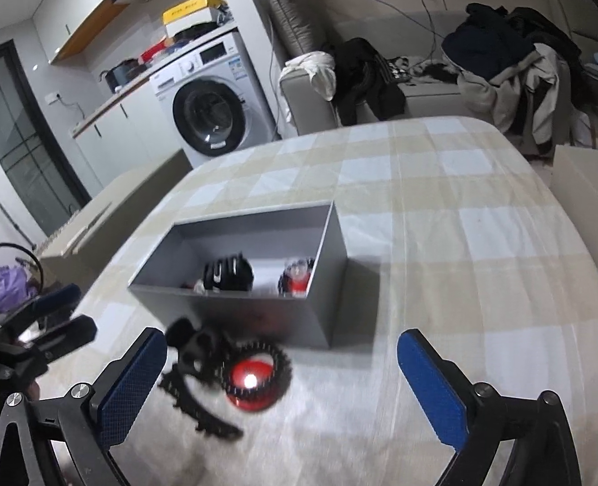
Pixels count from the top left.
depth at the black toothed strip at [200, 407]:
17.2cm.
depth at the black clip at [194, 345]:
19.5cm.
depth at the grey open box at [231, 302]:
18.1cm.
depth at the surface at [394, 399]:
15.1cm.
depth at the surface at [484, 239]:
22.2cm.
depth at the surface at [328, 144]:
49.2cm.
